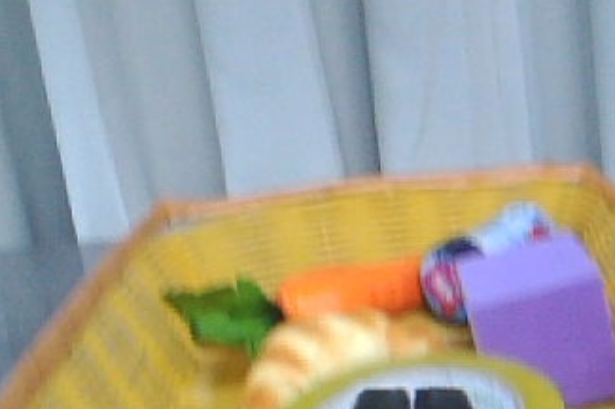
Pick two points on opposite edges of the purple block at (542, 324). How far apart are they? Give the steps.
True size ≈ 6.1 cm
Opposite edges: (475, 340), (610, 310)
Size in pixels = √((610 − 475)² + (340 − 310)²) = 138 px
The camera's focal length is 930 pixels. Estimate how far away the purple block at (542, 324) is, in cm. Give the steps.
Depth = focal length × true size ÷ size in pixels = 930 × 6.1 ÷ 138 = 41.1 cm
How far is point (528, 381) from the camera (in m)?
0.352
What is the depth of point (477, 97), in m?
0.731
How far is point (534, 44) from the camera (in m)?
0.730
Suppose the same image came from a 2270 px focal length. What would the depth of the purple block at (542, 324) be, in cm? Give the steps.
Depth = focal length × true size ÷ size in pixels = 2270 × 6.1 ÷ 138 = 100.3 cm
